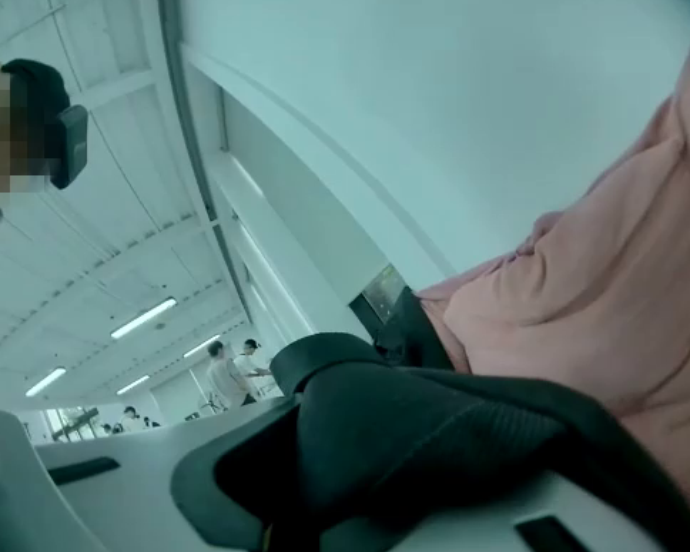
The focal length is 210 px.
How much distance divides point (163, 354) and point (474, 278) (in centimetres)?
649.2

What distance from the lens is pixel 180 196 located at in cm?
197.8

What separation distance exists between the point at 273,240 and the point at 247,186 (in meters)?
0.541

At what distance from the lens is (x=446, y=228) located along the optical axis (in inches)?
15.28

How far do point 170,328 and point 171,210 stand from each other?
3369 millimetres

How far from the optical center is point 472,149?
0.949 feet

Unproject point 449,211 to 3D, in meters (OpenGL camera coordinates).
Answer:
(0.187, 0.114, -0.369)

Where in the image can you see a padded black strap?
(451, 437)

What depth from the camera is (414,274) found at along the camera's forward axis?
0.472m

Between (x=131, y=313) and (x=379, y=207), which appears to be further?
(x=131, y=313)

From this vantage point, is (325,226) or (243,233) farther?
(243,233)

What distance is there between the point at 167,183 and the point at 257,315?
3315 mm

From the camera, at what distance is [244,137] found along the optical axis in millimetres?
1290

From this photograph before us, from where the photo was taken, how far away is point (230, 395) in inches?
92.86

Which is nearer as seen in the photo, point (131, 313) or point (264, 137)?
point (264, 137)

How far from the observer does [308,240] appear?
4.268 feet

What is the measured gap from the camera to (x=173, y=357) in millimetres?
4237

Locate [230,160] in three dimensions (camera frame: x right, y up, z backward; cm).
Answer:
(-92.9, 100.0, -155.3)
